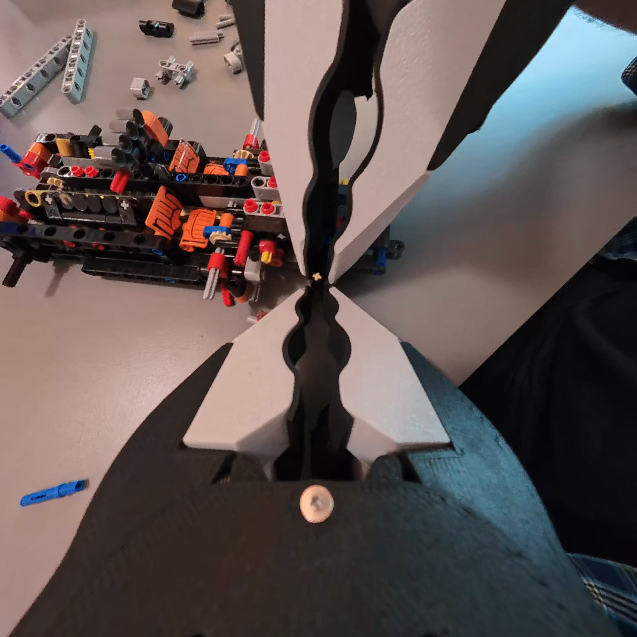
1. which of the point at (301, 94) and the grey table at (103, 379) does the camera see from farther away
grey table at (103, 379)
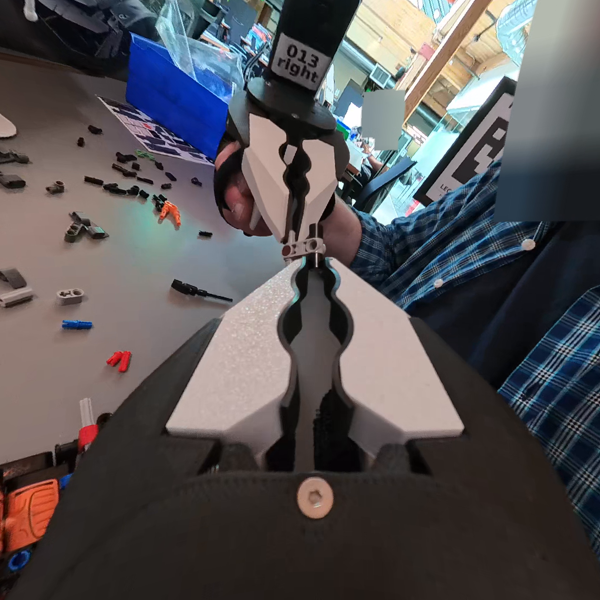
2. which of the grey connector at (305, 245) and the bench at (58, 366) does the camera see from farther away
bench
